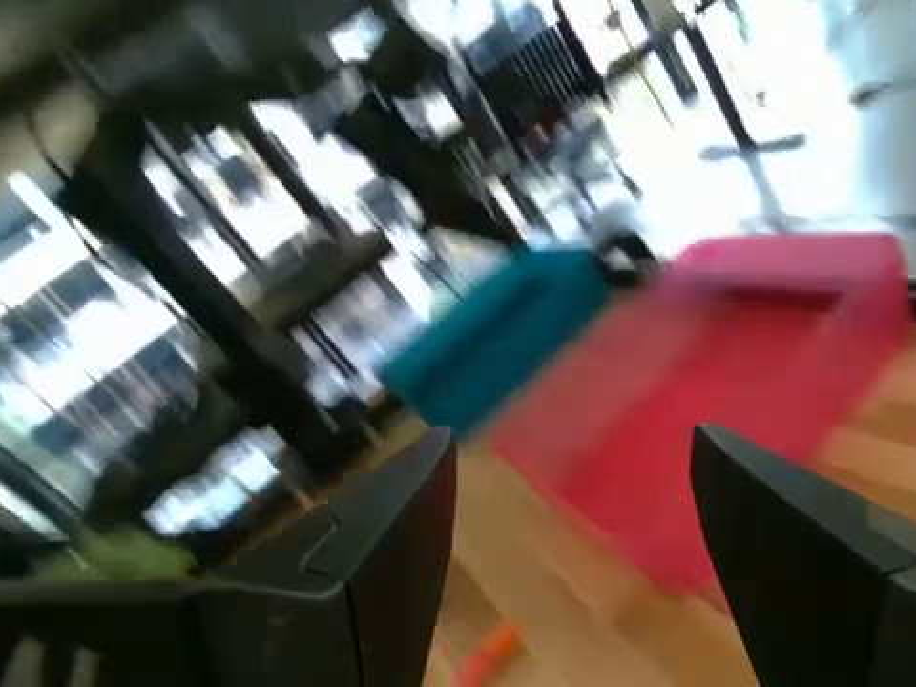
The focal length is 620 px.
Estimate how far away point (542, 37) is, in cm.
229.0
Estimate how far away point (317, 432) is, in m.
0.73
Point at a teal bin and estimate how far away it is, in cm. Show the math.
Location: (493, 342)
Edge pixels: (415, 411), (588, 252)
Apparent size = √((588 − 415)² + (411 − 252)²) = 235 px
True size ≈ 24.8 cm
Depth = focal length × true size / apparent size = 620 × 24.8 / 235 = 65.4 cm
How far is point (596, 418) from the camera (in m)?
0.51
